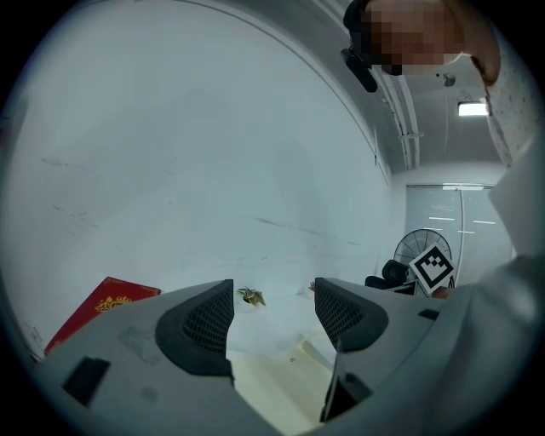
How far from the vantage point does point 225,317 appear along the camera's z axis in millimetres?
73

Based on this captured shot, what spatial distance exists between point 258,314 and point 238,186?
0.42 m

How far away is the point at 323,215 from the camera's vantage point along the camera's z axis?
62.7 cm

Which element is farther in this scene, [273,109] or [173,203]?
[273,109]

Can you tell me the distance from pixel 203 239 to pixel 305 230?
1.331ft

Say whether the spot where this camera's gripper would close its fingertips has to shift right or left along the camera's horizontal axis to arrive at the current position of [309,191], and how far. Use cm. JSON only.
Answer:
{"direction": "right", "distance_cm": 15.3}

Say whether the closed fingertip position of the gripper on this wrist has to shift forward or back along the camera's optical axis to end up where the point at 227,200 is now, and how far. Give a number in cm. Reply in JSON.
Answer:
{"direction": "forward", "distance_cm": 25.4}

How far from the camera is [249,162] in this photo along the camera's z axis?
39.4cm

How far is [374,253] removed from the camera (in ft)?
4.18

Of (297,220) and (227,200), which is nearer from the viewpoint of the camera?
(227,200)

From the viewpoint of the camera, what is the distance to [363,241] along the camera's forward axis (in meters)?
0.99

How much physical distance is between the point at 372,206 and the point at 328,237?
86.0 cm

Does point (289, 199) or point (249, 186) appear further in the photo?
point (289, 199)

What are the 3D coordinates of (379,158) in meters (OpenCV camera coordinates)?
(1.388, -0.767, 1.325)

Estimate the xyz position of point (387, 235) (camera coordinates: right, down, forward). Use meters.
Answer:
(1.862, 0.306, 1.704)

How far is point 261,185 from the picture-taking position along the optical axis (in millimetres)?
425

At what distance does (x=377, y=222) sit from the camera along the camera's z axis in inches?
49.88

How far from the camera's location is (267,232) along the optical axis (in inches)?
17.63

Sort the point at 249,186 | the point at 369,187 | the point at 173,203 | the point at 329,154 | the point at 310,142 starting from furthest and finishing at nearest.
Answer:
the point at 369,187 → the point at 329,154 → the point at 310,142 → the point at 249,186 → the point at 173,203

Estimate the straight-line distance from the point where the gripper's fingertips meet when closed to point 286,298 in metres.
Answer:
0.49

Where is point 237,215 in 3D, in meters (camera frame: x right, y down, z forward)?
(-0.112, -0.003, 0.383)

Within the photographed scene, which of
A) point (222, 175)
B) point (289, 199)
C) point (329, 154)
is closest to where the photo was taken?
point (222, 175)

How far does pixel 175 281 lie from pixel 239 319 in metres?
0.21

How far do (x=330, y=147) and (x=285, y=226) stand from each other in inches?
21.56

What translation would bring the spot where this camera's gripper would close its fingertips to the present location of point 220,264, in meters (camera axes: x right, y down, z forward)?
(-0.170, 0.090, 0.248)

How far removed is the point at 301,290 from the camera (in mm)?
572

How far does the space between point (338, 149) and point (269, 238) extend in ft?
2.31
